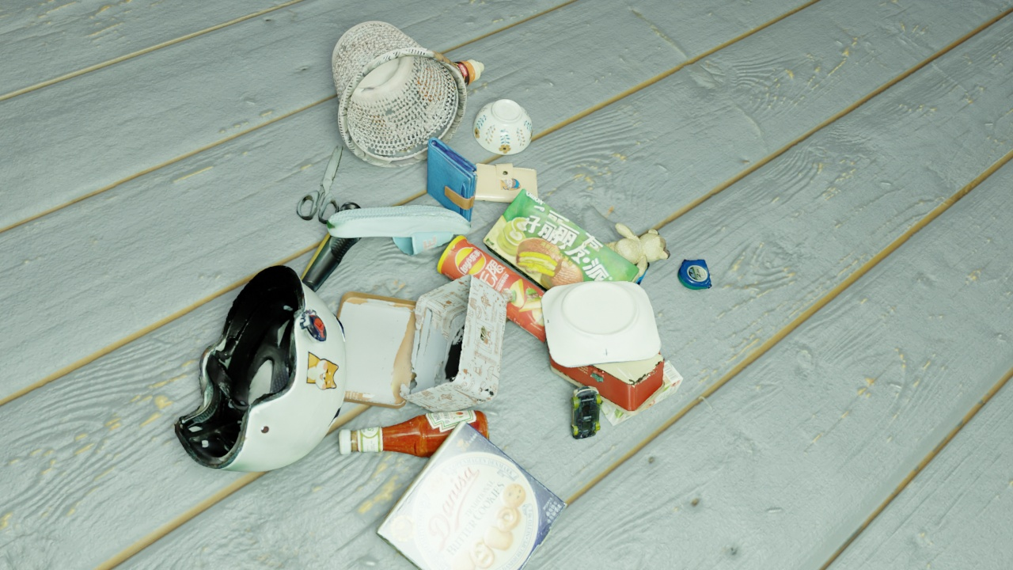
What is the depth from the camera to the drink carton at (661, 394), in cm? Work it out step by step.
Edges: (605, 417), (679, 372)
Physical size across the line of sight: about 13.2 cm
Apparent size = sqrt((679 - 605)^2 + (417 - 372)^2) = 87 px
Focal length: about 730 px
Depth = focal length * physical size / apparent size = 730 * 13.2 / 87 = 110.8 cm
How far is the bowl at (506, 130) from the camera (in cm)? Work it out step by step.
Edges: (473, 126), (532, 126)
Physical size across the line of sight: about 11.0 cm
Apparent size = 532 - 473 = 59 px
Depth = focal length * physical size / apparent size = 730 * 11.0 / 59 = 136.1 cm
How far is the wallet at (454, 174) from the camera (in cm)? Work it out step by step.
Edges: (432, 138), (469, 221)
Physical size across the line of sight: about 15.2 cm
Apparent size = sqrt((469 - 432)^2 + (221 - 138)^2) = 91 px
Depth = focal length * physical size / apparent size = 730 * 15.2 / 91 = 121.9 cm
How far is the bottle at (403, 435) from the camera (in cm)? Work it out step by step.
Edges: (340, 451), (487, 423)
Physical size across the line of sight: about 21.0 cm
Apparent size = sqrt((487 - 340)^2 + (451 - 423)^2) = 150 px
Depth = focal length * physical size / apparent size = 730 * 21.0 / 150 = 102.2 cm
